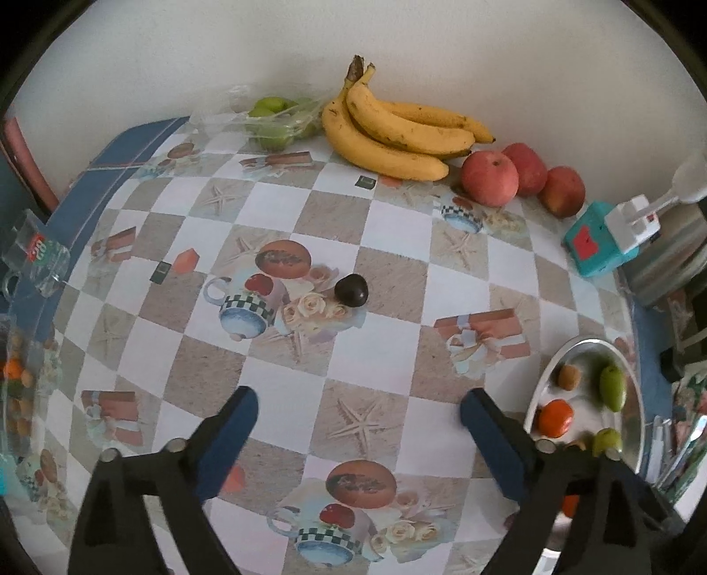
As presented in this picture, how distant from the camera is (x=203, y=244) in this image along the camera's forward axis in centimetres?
24.0

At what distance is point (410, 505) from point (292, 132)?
0.401 m

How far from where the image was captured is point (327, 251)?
9.70 inches

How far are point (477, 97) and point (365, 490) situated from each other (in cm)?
48.7

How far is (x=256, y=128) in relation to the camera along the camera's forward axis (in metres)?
0.258

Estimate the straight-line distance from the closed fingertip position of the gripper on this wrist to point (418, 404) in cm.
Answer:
9.5

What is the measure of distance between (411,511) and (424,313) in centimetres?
16.8

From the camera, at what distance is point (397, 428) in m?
0.194

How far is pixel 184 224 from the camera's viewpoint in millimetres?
247

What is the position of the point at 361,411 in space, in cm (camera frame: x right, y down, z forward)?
(0.3, 7.6, 19.8)

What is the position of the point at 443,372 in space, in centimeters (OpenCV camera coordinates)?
(7.1, 5.1, 21.4)

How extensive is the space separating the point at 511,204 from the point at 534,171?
0.061 metres

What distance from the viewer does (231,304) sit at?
221 millimetres

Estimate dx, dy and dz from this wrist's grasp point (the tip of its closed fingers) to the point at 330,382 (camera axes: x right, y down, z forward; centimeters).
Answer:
(-2.1, 2.0, 7.3)

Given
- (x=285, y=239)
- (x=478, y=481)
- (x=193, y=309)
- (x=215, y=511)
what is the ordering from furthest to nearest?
(x=285, y=239), (x=193, y=309), (x=478, y=481), (x=215, y=511)

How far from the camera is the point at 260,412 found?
0.189 m

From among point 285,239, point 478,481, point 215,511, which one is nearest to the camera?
point 215,511

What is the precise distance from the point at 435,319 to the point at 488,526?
0.655ft

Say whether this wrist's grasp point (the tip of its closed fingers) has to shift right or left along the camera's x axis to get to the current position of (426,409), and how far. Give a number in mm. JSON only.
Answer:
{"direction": "right", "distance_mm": 55}

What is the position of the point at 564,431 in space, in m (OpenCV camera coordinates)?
(0.186, 0.108, 0.174)

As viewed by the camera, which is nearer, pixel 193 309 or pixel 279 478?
pixel 279 478

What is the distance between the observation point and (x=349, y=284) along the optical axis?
0.217 meters

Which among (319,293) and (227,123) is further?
(227,123)

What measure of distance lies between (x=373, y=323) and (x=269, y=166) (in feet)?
0.763

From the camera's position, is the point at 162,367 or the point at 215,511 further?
the point at 162,367

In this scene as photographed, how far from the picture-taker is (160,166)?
0.285 meters

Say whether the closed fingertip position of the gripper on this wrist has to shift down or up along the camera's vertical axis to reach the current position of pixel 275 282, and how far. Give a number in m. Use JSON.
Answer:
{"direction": "up", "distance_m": 0.060}
